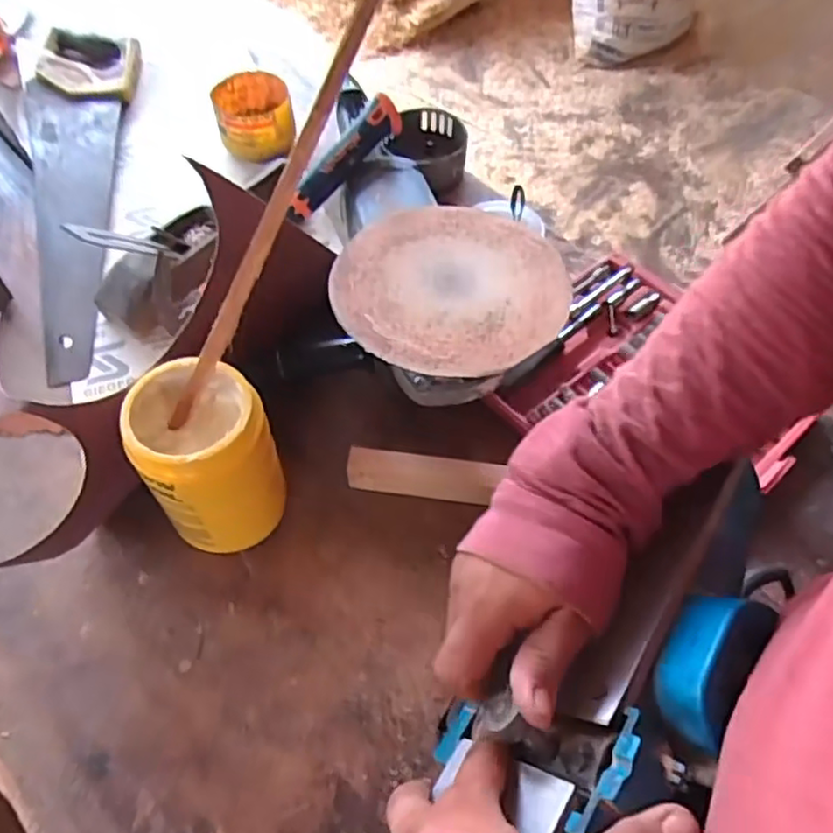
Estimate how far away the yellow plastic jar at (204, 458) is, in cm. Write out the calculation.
Opposite edges: (156, 367), (268, 536)
Physical size ~ 15.3 cm
Size in pixels = sqrt((268 - 156)**2 + (536 - 367)**2) = 203 px
Focal length ~ 680 px
Distance from the camera = focal length * physical size / size in pixels = 680 * 15.3 / 203 = 51.3 cm
